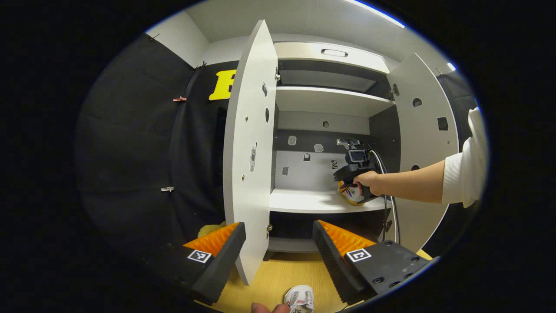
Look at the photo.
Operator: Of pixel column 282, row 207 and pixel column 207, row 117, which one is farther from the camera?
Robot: Pixel column 207, row 117.
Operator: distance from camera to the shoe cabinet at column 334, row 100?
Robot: Approx. 47.8 cm.
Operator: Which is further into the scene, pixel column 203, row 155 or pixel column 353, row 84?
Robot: Pixel column 203, row 155.
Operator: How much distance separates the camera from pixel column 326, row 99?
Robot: Approx. 48.1 cm.
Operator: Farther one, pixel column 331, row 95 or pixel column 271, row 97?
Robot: Pixel column 331, row 95.
